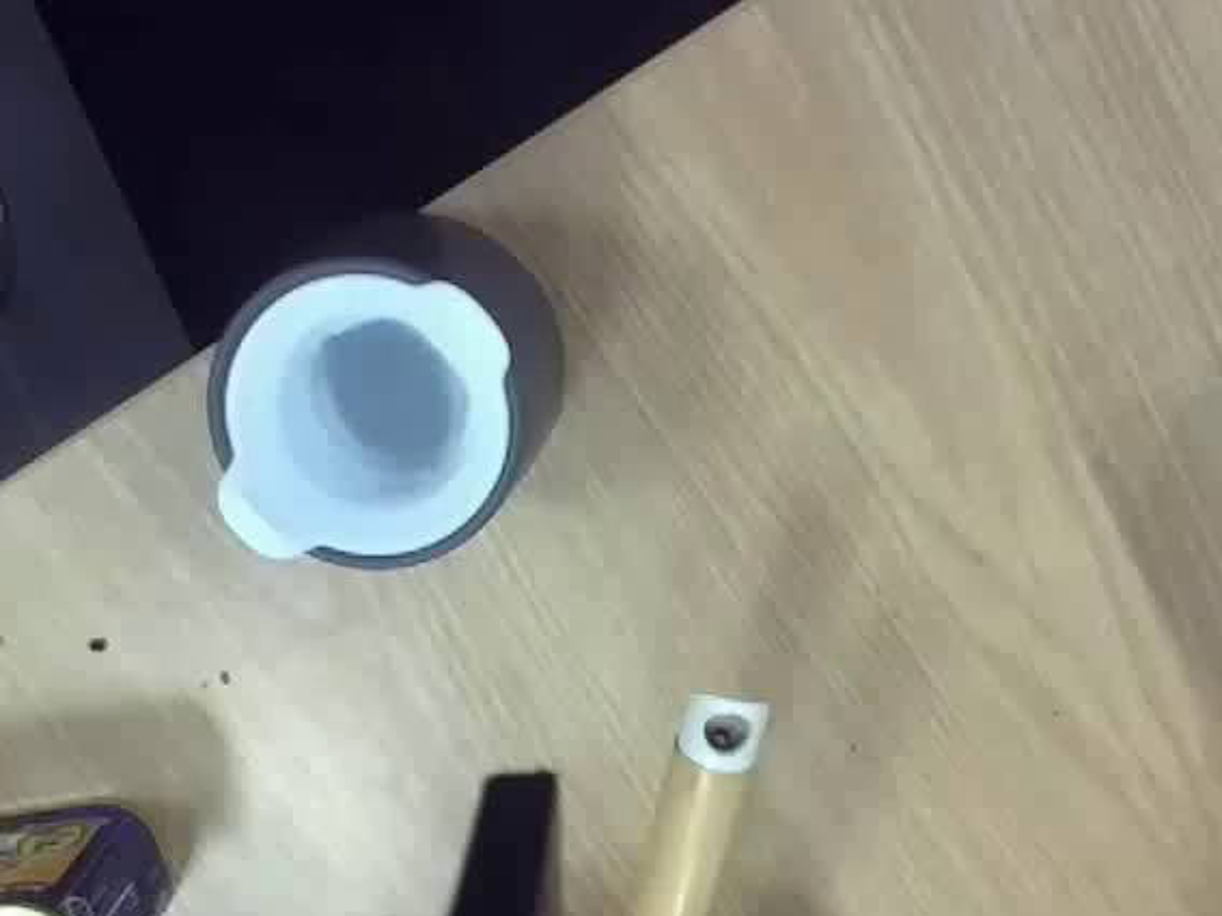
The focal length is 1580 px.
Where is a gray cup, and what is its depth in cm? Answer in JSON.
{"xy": [386, 369], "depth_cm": 49.5}
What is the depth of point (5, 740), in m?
0.56
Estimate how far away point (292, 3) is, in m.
1.23
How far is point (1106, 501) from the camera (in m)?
0.52
